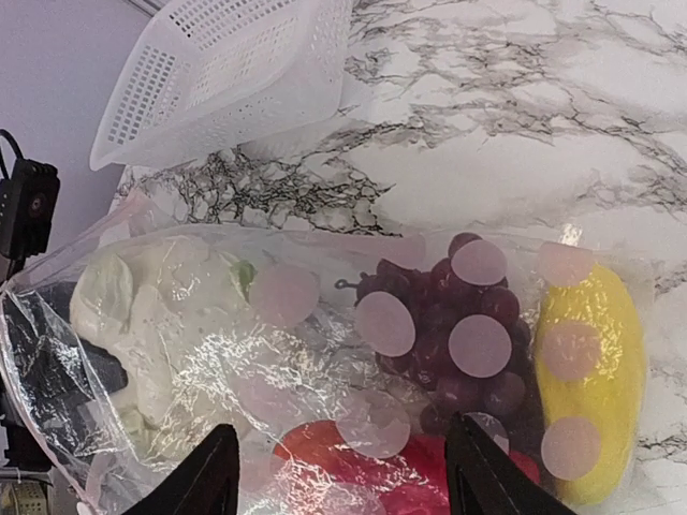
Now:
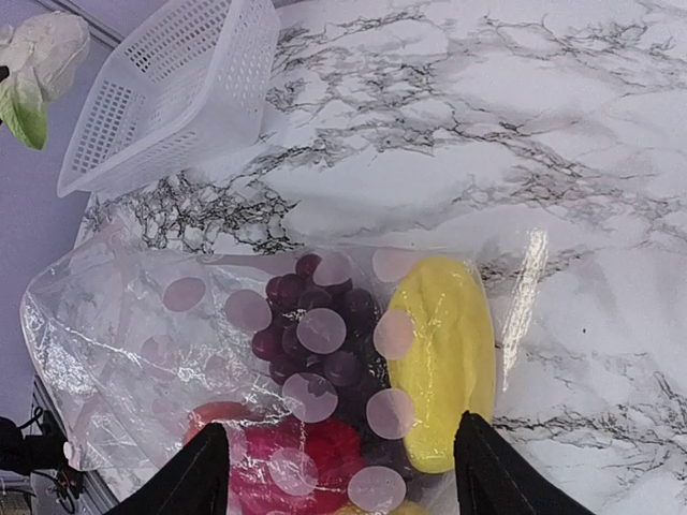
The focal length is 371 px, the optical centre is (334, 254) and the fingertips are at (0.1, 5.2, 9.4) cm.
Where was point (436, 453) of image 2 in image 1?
[601, 485]
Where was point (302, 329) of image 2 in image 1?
[455, 342]
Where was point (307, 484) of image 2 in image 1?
out of view
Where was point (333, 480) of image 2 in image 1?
out of view
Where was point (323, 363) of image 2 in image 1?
[483, 387]
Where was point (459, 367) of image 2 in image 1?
[633, 391]
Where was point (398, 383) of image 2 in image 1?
[571, 410]
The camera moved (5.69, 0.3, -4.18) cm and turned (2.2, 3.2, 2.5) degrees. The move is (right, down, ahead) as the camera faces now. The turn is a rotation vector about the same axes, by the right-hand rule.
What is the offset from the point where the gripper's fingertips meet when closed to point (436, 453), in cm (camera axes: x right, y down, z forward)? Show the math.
Match in image 1: (601, 485)
Lens distortion: too large to triangulate
Estimated depth: about 14.9 cm
Right of the camera: about 4.7 cm
Down from the camera: about 9.1 cm
Offset = (right, down, depth) - fingertips = (4.7, 9.1, 14.9) - (0.1, 5.2, 9.4) = (4.6, 3.9, 5.5) cm
Between the fingers? no
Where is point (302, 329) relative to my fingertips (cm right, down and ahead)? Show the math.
Match in image 1: (455, 342)
Lens distortion: small
Corrected for the turn = (455, 342) rotated by (-2.2, -3.2, -2.5) degrees = (437, 351)
Disparity in x = 437 - 302 = 135 px
Pixels from centre = 437 - 334 = 103 px
Depth = (focal length * move right - pixels from centre * move ahead) / disparity = (371 * 5.69 - 103 * (-4.18)) / 135 = (2110.99 - (-430.54)) / 135 = 2541.53 / 135 = 18.8 cm
Right of the camera = (x - centre x) * depth / focal length = (302 - 334) * 18.8 / 371 = -1.6 cm
Down from the camera = (y - centre y) * depth / focal length = (329 - 254) * 18.8 / 371 = 3.8 cm
Offset = (right, down, depth) - fingertips = (-1.6, 3.8, 18.8) - (0.1, 5.2, 9.4) = (-1.7, -1.4, 9.4) cm
Between the fingers? no
